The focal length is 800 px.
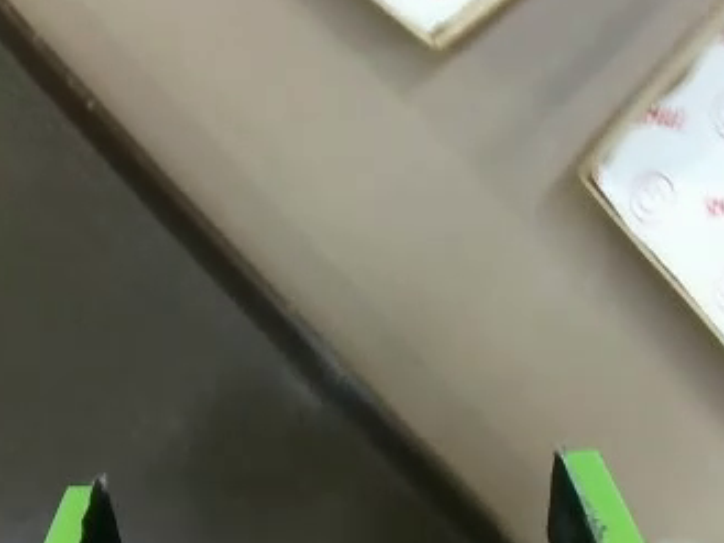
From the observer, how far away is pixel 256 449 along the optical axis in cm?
28.1

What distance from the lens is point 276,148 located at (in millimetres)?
279

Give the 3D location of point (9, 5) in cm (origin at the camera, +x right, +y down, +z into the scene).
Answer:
(-13.1, -9.9, 26.5)

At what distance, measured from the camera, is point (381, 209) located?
0.28 meters

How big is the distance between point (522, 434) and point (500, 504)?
1.07 inches

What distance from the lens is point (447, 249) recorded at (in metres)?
0.27

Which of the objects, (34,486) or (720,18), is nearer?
(720,18)

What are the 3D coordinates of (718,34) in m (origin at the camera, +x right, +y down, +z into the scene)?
(0.128, -0.083, 0.256)

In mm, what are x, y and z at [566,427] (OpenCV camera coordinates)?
(73, 55, 273)

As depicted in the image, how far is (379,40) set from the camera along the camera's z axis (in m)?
0.27

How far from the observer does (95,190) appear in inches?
11.14

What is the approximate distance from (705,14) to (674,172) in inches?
2.38

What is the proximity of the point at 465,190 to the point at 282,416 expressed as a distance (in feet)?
0.34

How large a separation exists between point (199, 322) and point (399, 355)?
0.236 ft

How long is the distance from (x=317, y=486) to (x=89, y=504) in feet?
0.53

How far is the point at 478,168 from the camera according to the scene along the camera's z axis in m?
0.27

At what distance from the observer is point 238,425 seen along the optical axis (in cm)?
28.1

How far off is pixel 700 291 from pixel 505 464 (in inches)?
3.65

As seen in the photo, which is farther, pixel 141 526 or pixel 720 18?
pixel 141 526

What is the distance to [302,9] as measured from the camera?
0.904 feet
